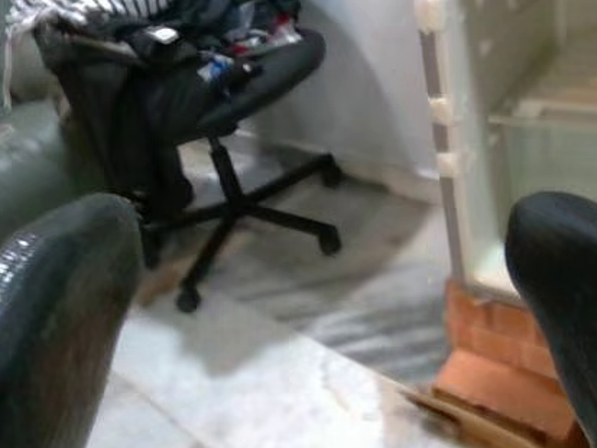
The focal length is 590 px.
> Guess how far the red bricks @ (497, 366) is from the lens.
95.4 centimetres or so.
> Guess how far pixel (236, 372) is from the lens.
117.9 centimetres or so.
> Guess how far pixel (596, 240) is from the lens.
7.8 centimetres or so.
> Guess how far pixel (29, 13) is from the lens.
112.1 centimetres or so.
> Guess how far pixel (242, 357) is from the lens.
120.7 centimetres or so.
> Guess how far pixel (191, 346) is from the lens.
127.3 centimetres or so.
